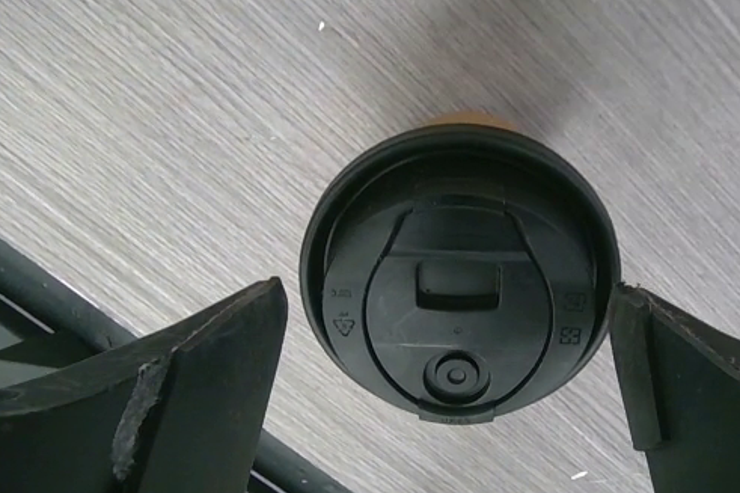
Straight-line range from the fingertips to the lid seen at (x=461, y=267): 1.0 centimeters.
